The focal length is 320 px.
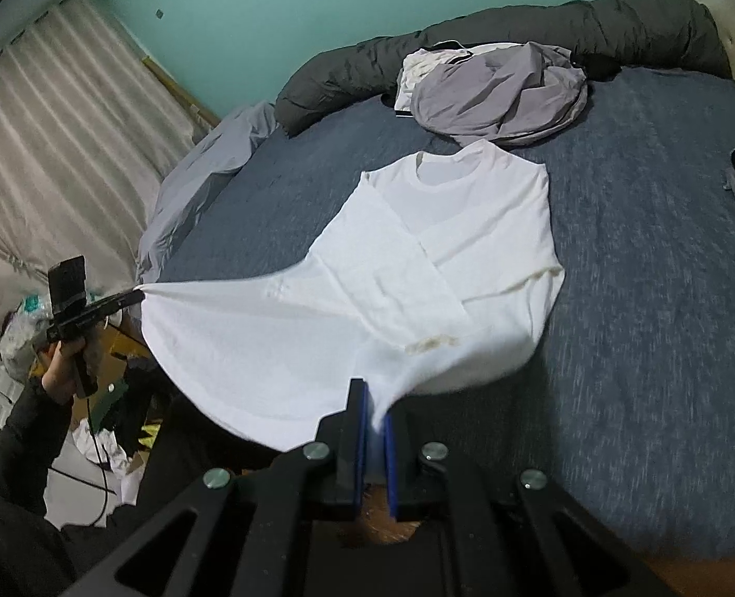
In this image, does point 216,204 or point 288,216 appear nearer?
point 288,216

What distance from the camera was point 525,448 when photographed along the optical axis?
0.27m

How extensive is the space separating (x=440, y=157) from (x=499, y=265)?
31.1 centimetres

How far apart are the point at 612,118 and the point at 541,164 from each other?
256 millimetres

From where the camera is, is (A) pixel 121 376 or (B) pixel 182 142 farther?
(B) pixel 182 142

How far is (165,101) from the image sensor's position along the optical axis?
1503 mm

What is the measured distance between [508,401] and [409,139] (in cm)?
66.6

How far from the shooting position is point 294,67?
4.329 feet

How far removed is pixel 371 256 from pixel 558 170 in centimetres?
37.1

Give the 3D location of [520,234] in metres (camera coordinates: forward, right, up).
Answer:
(0.424, 0.224, 0.095)

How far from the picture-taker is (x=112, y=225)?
1.38 metres

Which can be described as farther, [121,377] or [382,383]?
[121,377]

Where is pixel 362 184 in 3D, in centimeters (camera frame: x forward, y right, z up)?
(68.6, -1.2, 25.6)

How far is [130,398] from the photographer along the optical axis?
107.6 centimetres

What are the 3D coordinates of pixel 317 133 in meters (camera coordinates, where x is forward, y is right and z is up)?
(1.077, -0.190, 0.620)

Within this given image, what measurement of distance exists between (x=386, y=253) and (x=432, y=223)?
95 mm

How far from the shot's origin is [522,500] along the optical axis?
57 mm

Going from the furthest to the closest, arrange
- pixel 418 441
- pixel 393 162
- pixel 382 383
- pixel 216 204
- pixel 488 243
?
pixel 216 204, pixel 393 162, pixel 488 243, pixel 382 383, pixel 418 441

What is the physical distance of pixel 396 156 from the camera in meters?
0.71

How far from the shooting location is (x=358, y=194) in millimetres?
674

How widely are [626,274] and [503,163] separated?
0.998 ft

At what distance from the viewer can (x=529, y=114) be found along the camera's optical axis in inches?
20.24

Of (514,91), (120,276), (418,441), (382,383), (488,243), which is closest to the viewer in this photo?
(418,441)
